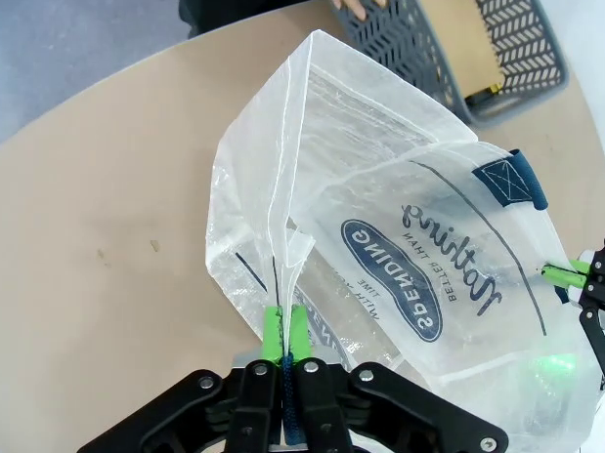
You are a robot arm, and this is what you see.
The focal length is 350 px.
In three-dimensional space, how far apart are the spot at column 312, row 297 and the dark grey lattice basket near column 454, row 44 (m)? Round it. roughly 0.41m
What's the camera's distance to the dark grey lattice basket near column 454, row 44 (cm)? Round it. roughly 44cm
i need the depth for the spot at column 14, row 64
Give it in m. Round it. roughly 1.03m
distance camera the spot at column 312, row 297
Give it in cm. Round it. roughly 38cm
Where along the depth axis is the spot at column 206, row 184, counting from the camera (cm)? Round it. roughly 36cm
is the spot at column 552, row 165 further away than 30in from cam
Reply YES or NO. NO
